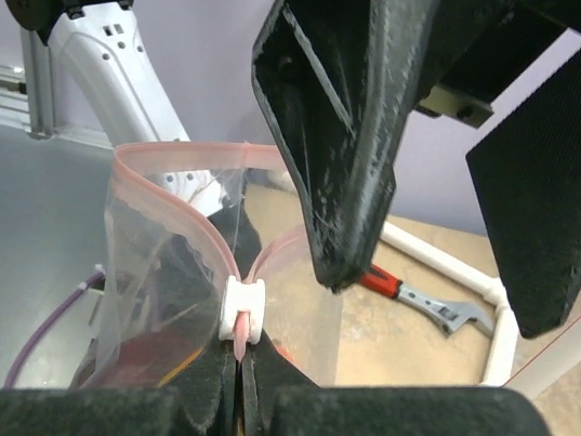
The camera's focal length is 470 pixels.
Input: Along the viewing direction, how far away is the spot at pixel column 443, row 86?
(A) 0.173 m
(B) 0.109 m
(C) 0.069 m
(D) 0.043 m
Output: A
Input: Length of the straight line joining the spot at pixel column 384, row 411 and the spot at pixel column 473, row 373?
(A) 0.579 m
(B) 1.039 m
Output: A
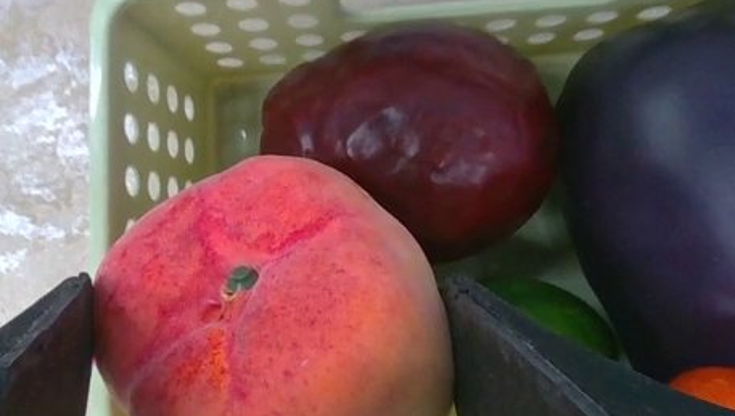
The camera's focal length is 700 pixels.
Input: Along the viewing direction, how far away is the spot at pixel column 2, row 246?
(A) 0.424 m
(B) 0.259 m
(C) 1.142 m
(D) 0.696 m
Output: B
Input: Length of the straight line joining the spot at pixel column 338, row 151 and the spot at pixel column 620, row 135?
(A) 0.021 m
(B) 0.072 m
(C) 0.039 m
(D) 0.135 m
Output: B
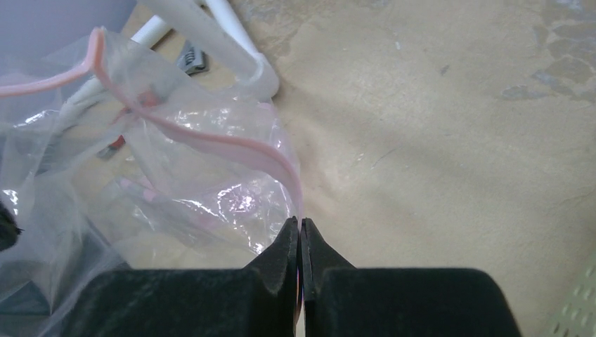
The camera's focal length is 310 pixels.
Input: Along the viewing direction, how far away is the spot at pixel column 74, row 29?
(A) 0.905 m
(B) 0.458 m
Output: B
Input: Length of the straight line joining the spot at pixel column 429, row 229 and the spot at pixel column 428, row 16?
(A) 1.823 m
(B) 0.428 m
(C) 0.883 m
(D) 0.207 m
Output: D
